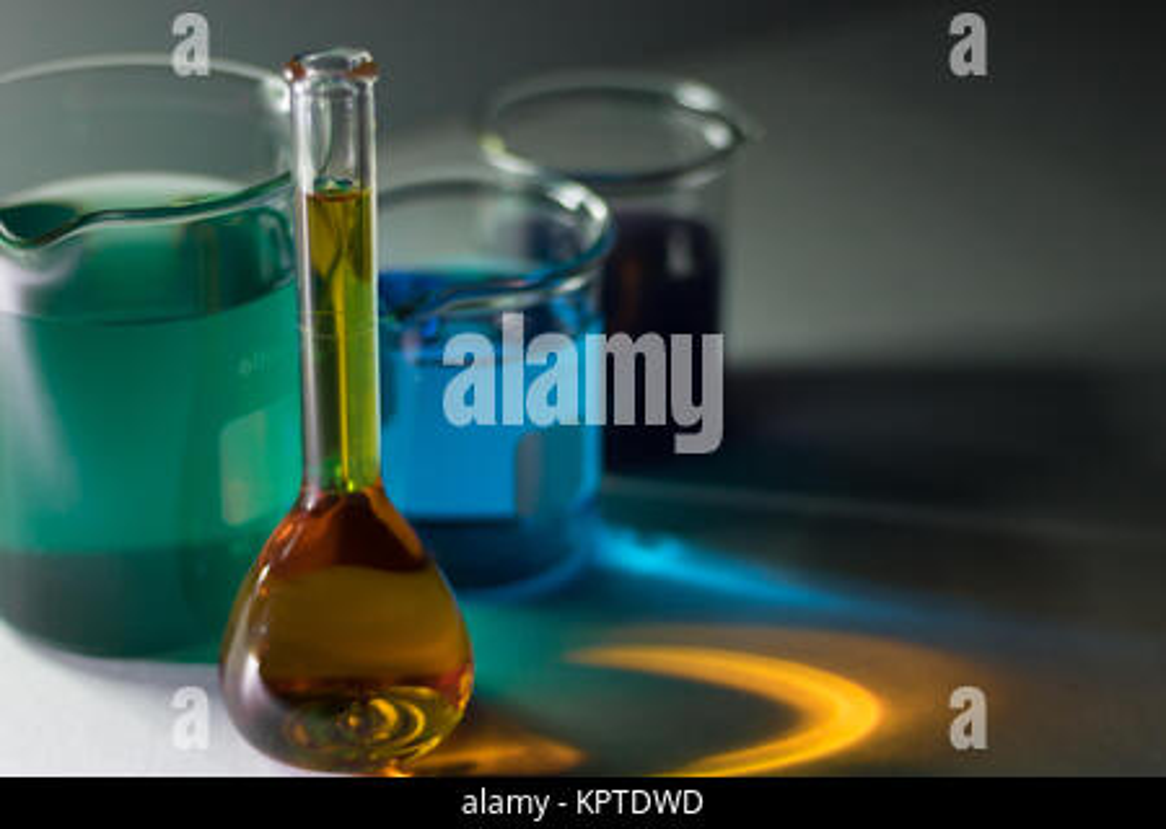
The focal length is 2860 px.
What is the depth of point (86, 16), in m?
0.757
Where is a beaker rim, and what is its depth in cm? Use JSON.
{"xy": [617, 91], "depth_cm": 70.4}
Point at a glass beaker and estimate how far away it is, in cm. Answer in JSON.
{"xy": [491, 299], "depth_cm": 58.3}
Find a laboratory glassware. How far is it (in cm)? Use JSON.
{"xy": [340, 542], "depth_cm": 53.9}
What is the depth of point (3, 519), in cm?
57.3
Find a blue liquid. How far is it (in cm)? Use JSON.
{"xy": [475, 459], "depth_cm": 59.2}
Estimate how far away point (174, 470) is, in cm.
56.1
